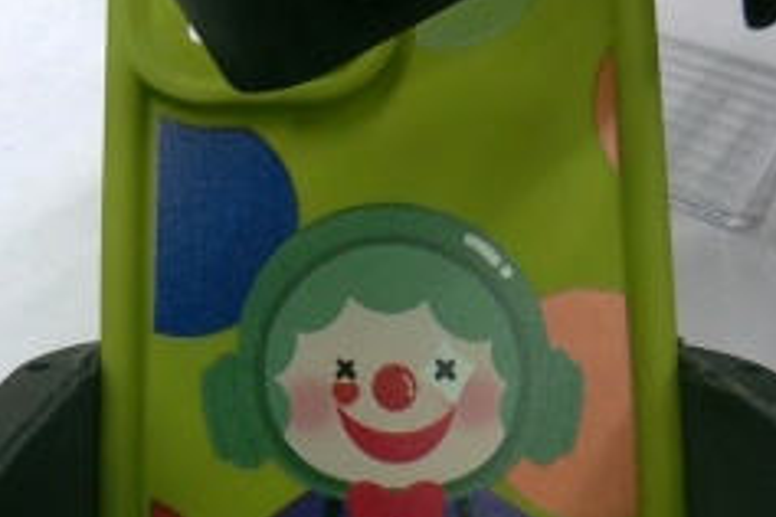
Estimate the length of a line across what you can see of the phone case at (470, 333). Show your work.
Actual span ≈ 6.8 cm
Edges: (103, 333), (672, 333)
Span in pixels = 672 - 103 = 569 px
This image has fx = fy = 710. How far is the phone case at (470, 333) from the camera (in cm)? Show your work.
Depth = focal length * actual span / span in pixels = 710 * 6.8 / 569 = 8.5 cm
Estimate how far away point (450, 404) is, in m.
0.084
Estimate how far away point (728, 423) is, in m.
0.078
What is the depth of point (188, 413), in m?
0.085
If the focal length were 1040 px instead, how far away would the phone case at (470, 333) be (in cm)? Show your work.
Depth = focal length * actual span / span in pixels = 1040 * 6.8 / 569 = 12.4 cm
